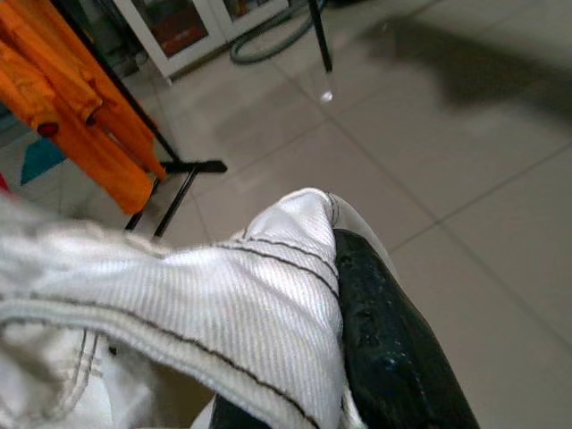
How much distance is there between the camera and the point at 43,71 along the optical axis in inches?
30.12

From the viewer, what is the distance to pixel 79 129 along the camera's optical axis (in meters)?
0.864

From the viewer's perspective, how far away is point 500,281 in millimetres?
729

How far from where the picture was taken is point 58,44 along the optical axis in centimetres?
79.9

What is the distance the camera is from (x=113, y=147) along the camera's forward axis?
0.971 m

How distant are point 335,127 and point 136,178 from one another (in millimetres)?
604

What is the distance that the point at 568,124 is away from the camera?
86.8 cm

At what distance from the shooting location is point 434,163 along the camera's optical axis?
91.3 centimetres

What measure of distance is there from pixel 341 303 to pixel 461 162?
0.943 m

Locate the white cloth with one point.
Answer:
(224, 305)

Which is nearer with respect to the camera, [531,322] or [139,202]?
[531,322]

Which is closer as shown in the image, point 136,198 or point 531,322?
point 531,322

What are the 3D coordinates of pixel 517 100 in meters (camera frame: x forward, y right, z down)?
(0.940, 0.605, -0.285)

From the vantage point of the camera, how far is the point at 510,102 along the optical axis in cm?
94.2

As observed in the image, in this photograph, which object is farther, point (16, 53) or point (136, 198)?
point (136, 198)

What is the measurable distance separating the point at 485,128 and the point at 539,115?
125mm

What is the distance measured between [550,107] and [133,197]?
1.130m

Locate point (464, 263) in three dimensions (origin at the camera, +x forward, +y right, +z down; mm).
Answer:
(773, 384, 115)
